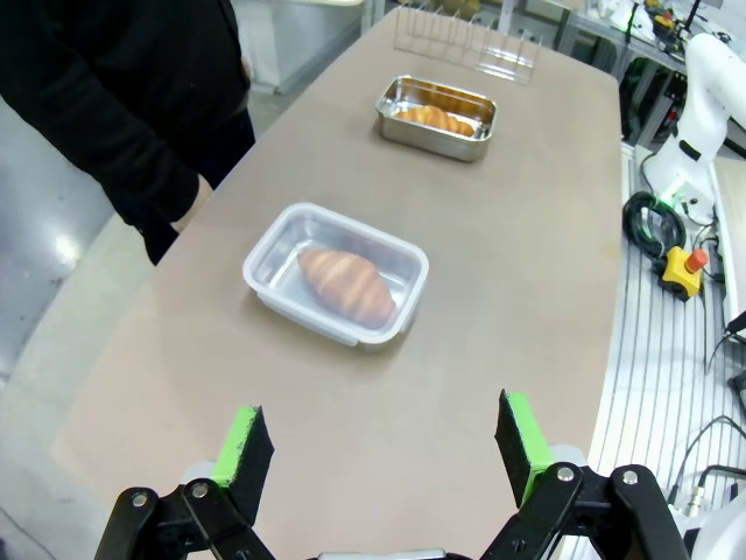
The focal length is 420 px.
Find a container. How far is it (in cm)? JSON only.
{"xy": [307, 226], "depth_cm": 53.2}
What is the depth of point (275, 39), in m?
1.905
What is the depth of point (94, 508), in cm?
109.9
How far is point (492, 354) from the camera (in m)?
0.485
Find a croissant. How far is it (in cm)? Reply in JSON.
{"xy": [345, 280], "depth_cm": 47.3}
